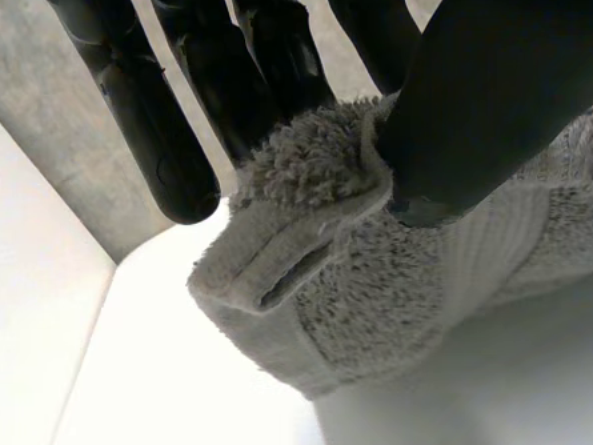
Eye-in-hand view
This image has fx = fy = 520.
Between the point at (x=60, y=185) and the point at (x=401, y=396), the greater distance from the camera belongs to the point at (x=60, y=185).
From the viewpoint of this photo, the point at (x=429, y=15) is 29.1 inches away.
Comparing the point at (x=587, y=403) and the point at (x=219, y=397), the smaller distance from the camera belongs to the point at (x=587, y=403).
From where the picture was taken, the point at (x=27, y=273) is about 23.7 inches away.
